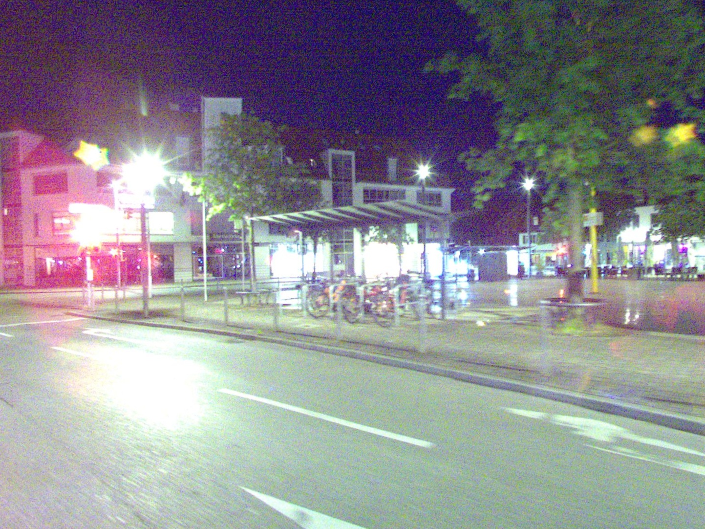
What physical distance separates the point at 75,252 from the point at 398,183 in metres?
34.1

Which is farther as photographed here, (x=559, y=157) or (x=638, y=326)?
(x=638, y=326)

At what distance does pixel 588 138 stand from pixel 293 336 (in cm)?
652

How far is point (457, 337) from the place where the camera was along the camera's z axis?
864 cm

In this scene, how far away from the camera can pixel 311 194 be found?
94.2ft

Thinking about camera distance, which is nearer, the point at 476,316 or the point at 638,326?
the point at 638,326

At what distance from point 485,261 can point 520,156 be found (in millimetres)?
29215

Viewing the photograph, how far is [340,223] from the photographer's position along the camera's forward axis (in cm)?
1272

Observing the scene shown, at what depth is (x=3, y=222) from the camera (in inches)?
1726

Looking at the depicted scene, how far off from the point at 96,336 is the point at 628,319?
12.0 m

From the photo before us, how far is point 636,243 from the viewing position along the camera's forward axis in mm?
52394

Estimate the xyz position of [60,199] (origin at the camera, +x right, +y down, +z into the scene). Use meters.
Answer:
(-24.87, -5.35, 41.27)

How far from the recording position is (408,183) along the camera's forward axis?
2288 inches

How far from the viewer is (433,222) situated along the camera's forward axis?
1099cm

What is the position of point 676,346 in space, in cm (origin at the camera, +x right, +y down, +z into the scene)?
(474, 117, 718)

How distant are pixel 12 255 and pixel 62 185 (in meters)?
9.33

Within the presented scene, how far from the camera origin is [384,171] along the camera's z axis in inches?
2256

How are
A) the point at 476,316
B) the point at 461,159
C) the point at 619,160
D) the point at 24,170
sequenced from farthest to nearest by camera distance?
the point at 24,170
the point at 476,316
the point at 461,159
the point at 619,160

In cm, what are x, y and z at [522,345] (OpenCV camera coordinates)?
(265, 123, 763)

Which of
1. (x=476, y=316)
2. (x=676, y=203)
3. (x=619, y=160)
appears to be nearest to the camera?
(x=619, y=160)

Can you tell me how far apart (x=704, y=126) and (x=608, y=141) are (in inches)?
62.5

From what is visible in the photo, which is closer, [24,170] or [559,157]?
[559,157]

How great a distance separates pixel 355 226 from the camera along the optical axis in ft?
41.3
